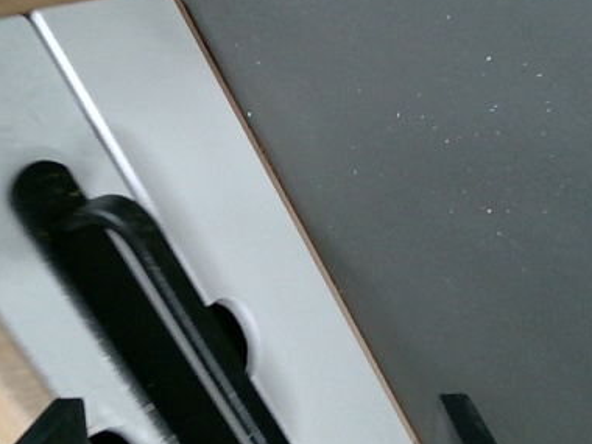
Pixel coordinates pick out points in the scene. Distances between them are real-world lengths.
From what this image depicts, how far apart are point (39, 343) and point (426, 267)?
22.6cm

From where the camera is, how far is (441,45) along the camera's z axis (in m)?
0.30

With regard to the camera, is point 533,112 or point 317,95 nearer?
point 533,112

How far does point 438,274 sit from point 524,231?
5.5cm

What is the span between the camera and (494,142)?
311 mm

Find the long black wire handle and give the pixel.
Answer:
(181, 365)

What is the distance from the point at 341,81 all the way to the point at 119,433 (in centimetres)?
20.7

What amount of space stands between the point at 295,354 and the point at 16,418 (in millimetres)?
150

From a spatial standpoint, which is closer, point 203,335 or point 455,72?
point 203,335

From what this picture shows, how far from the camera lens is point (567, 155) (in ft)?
0.99

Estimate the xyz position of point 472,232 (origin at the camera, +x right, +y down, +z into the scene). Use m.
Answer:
(0.099, 0.006, 0.336)

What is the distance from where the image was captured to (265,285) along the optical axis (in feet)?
0.99

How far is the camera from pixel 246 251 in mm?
299

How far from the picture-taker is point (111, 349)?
0.22 m

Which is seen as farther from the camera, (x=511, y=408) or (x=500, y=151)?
(x=511, y=408)

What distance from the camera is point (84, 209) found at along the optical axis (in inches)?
8.25

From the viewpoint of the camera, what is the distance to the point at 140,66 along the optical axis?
27.8 cm

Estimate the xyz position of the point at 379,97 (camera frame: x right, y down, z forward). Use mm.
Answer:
(45, -67, 321)
